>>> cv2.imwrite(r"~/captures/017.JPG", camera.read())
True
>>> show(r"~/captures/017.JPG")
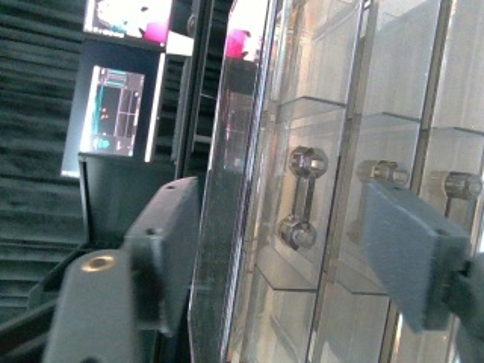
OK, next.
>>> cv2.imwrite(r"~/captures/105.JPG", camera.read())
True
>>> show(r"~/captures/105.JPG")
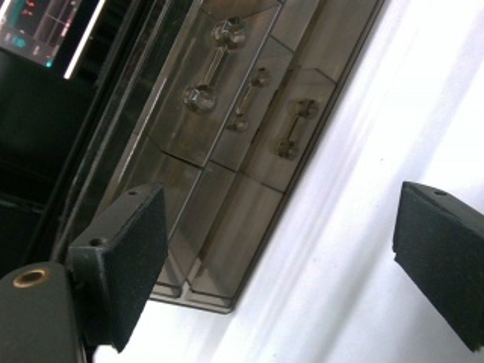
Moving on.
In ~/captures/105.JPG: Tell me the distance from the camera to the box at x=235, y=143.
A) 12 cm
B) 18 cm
B) 18 cm
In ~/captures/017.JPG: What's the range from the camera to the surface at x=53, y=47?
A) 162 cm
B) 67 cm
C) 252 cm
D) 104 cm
A) 162 cm
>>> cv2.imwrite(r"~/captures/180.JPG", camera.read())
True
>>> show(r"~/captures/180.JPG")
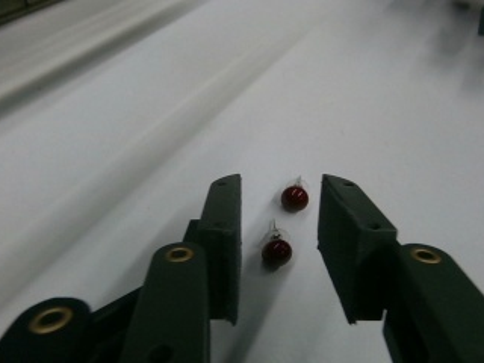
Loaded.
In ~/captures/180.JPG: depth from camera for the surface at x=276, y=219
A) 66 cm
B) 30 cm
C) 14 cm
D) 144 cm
C) 14 cm
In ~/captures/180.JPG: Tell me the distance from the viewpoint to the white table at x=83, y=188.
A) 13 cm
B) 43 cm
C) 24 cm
A) 13 cm
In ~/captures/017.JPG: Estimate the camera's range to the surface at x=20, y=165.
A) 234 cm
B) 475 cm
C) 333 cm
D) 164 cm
D) 164 cm
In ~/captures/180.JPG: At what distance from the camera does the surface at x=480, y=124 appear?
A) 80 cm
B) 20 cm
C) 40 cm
B) 20 cm
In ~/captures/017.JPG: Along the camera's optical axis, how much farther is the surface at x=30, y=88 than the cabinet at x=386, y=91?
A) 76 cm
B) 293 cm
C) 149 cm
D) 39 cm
C) 149 cm
